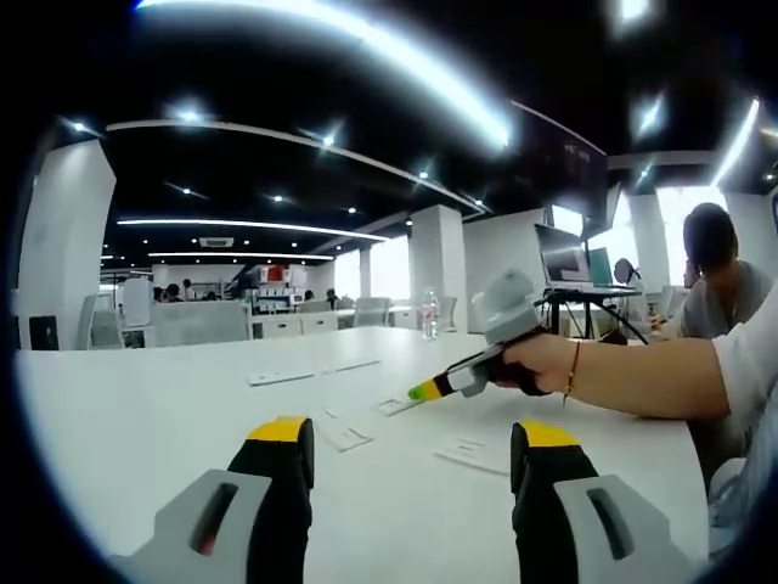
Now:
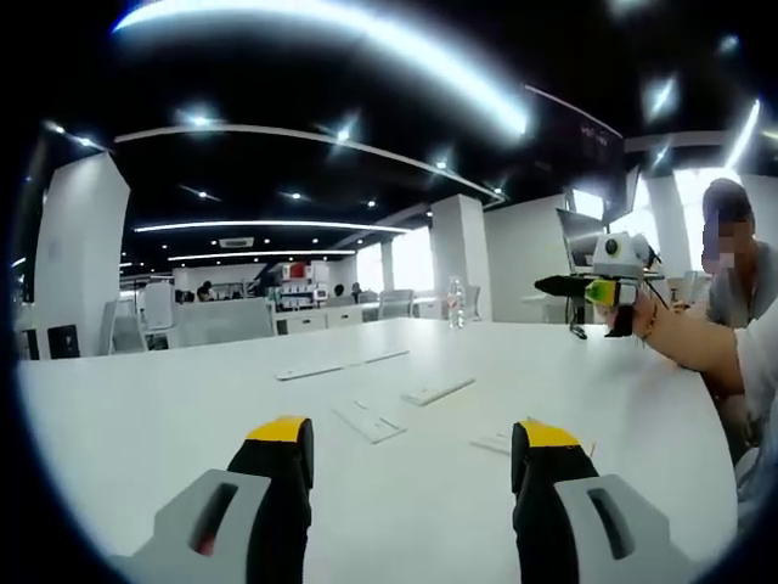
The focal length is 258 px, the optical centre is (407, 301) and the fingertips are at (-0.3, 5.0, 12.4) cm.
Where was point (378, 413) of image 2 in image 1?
[346, 422]
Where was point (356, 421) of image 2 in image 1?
[326, 430]
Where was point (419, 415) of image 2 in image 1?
[386, 426]
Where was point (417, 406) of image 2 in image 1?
[384, 417]
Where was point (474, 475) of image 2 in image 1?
[445, 485]
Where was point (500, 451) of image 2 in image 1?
[463, 464]
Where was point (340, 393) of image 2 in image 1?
[312, 401]
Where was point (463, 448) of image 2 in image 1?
[428, 459]
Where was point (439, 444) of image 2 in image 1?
[404, 454]
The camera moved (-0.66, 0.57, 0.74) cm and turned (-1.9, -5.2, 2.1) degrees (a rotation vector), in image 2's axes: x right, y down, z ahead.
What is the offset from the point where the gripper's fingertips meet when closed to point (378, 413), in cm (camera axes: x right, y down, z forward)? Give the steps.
Match in image 1: (346, 422)
Lens distortion: small
Without the rotation = (346, 422) rotated by (1.9, 5.2, -2.1) degrees = (375, 412)
Disparity in x = 375 − 378 = -3 px, too small to triangulate
Estimated depth ≈ 27.6 cm
Right of the camera ≈ -3.3 cm
Down from the camera ≈ 12.9 cm
Offset = (right, down, depth) − fingertips = (-3.3, 12.9, 27.6) − (-0.3, 5.0, 12.4) = (-3.0, 7.9, 15.2) cm
Is that point where the fingertips would close? no
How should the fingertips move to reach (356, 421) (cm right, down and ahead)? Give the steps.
Match in image 1: (326, 430)
Lens distortion: too large to triangulate
Estimated depth ≈ 25.6 cm
Right of the camera ≈ -5.5 cm
Down from the camera ≈ 13.2 cm
Offset = (right, down, depth) − fingertips = (-5.5, 13.2, 25.6) − (-0.3, 5.0, 12.4) = (-5.2, 8.2, 13.2) cm
Is that point where the fingertips would close? no
